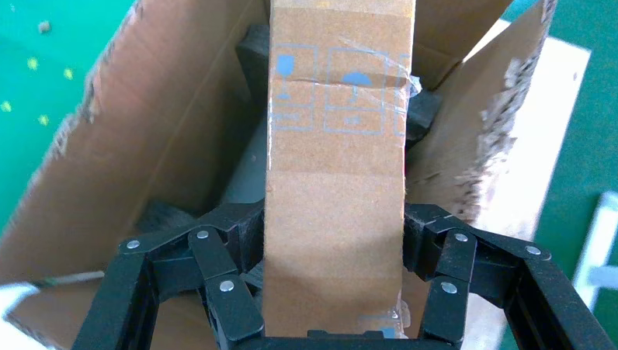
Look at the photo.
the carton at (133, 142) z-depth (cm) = 30.4
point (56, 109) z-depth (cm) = 45.7
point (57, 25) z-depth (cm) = 46.6
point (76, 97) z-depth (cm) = 45.8
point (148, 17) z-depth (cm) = 26.7
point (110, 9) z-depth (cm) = 46.6
